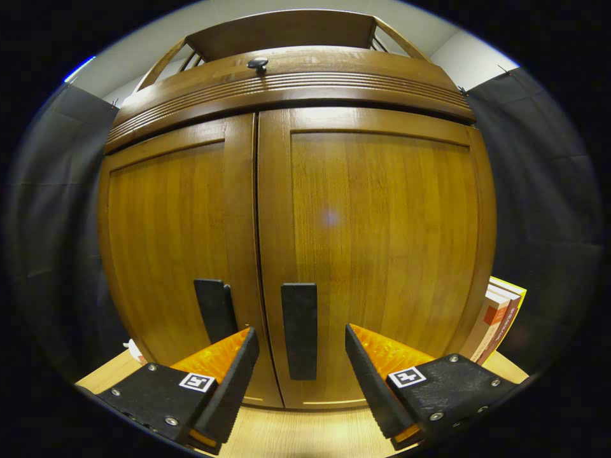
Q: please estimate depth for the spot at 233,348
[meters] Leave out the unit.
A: 0.109
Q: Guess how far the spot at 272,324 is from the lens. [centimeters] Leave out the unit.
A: 21.6
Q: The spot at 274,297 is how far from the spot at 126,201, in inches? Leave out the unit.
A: 10.3
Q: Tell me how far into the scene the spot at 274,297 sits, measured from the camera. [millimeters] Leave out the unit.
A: 212
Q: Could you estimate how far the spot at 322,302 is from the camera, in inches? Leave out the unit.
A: 8.2
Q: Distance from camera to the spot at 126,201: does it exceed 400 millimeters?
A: no
